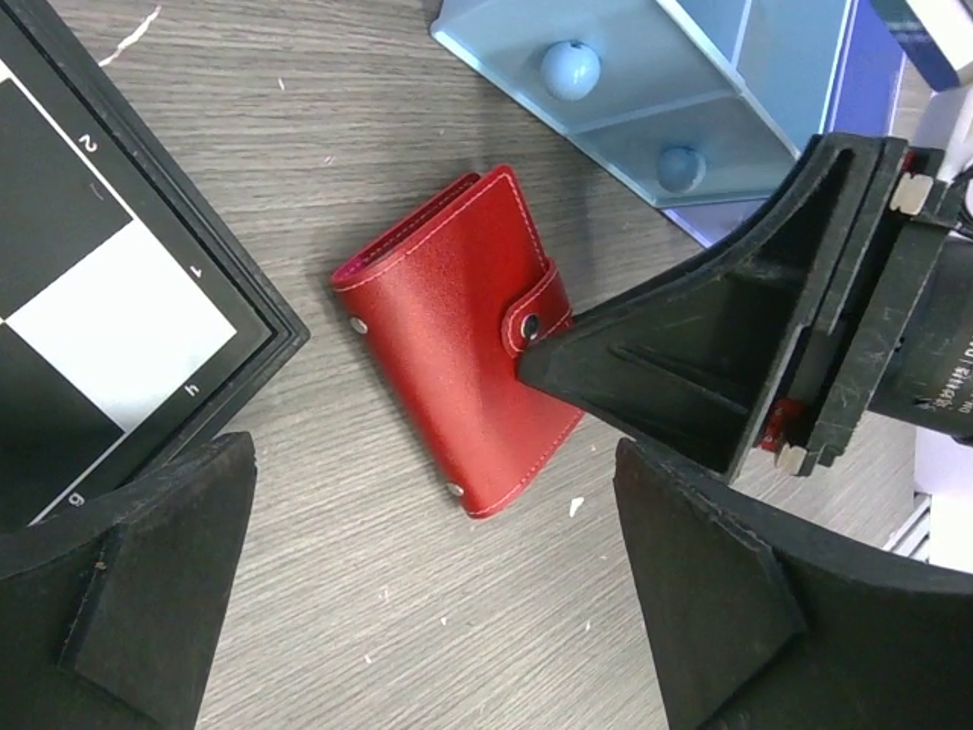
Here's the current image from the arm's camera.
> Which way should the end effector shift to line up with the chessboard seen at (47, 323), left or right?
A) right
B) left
B) left
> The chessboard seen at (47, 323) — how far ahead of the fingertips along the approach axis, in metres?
0.016 metres
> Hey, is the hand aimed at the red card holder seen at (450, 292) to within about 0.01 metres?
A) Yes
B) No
B) No
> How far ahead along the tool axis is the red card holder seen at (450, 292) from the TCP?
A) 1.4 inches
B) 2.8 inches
B) 2.8 inches
